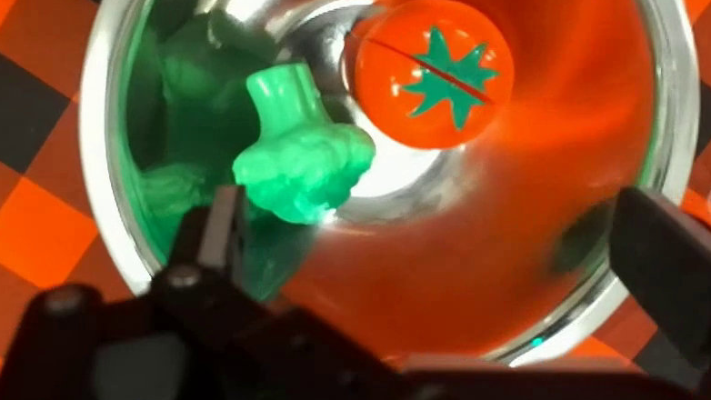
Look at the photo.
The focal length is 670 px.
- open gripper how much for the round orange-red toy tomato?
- ~57 mm
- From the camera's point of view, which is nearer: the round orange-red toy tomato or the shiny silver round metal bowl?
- the shiny silver round metal bowl
